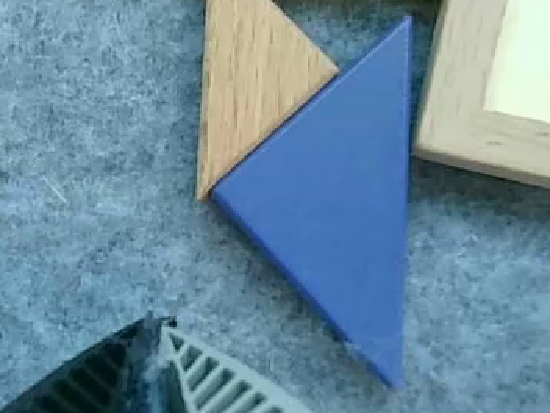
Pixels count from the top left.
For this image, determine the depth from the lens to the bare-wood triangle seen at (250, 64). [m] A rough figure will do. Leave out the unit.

0.13

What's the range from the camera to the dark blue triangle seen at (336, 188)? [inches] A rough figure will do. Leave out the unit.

5

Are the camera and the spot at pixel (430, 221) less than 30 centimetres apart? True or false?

True

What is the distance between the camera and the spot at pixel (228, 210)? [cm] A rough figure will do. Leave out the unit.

13

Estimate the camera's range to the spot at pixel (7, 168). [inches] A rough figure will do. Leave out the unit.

5

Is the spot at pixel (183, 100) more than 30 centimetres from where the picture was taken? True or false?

False

